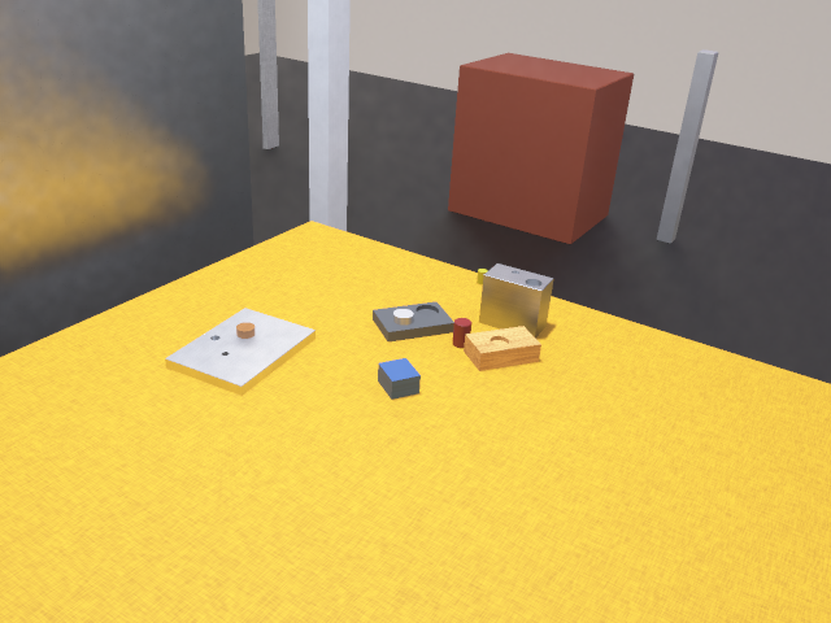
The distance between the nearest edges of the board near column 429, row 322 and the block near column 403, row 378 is 8 centimeters.
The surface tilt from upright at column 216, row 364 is 90°.
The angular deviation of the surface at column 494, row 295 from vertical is 0°.
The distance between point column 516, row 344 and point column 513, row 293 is 9 centimeters.
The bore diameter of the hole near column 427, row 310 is 3 centimeters.
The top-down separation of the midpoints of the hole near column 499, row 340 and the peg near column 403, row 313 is 14 centimeters.
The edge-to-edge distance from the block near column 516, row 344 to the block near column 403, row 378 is 9 centimeters.
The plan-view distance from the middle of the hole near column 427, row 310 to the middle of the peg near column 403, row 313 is 5 centimeters.
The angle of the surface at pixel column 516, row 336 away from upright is 89°.
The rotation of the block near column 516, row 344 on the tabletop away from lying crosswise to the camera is 20°.
